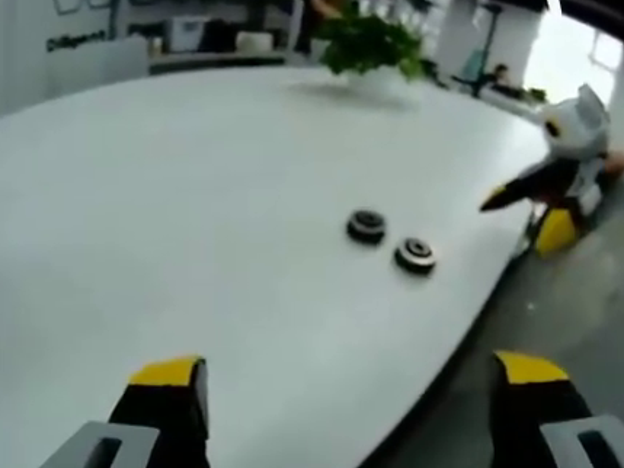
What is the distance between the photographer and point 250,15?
234.2 centimetres

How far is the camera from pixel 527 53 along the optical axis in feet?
11.112

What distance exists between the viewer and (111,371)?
0.565 feet

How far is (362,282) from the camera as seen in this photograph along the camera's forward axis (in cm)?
27.9

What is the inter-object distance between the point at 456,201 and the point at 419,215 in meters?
0.095

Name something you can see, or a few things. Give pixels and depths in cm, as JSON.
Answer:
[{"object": "green plant", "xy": [368, 44], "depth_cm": 75.3}]

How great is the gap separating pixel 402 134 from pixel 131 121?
604mm

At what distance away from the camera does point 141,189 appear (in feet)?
1.150

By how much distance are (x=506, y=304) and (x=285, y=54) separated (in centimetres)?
255.0

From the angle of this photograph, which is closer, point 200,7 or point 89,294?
point 89,294

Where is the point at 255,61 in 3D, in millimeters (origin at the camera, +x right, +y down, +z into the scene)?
(-568, -1605, 2554)

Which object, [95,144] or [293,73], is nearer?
[95,144]

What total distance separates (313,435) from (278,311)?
0.104 meters

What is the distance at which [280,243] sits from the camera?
0.308m

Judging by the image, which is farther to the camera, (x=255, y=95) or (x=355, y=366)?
(x=255, y=95)

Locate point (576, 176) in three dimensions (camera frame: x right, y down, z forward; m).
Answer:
(0.275, -0.056, 0.231)

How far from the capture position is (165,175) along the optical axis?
0.385m

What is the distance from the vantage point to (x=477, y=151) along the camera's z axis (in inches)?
26.43
